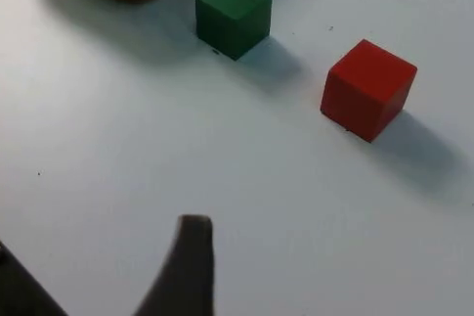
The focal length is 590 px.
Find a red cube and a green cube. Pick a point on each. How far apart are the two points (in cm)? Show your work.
Red cube: pixel (368, 83), depth ~ 45.2 cm
Green cube: pixel (234, 8), depth ~ 51.5 cm
Difference in the image plane ~ 11.7 cm
Depth difference = 51.5 - 45.2 = 6.3 cm
Total distance = sqrt(difference in the image plane**2 + depth difference**2) = sqrt(11.7**2 + 6.3**2) = 13.3 cm
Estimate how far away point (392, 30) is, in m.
0.562
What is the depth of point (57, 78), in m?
0.539
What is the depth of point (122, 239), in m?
0.431
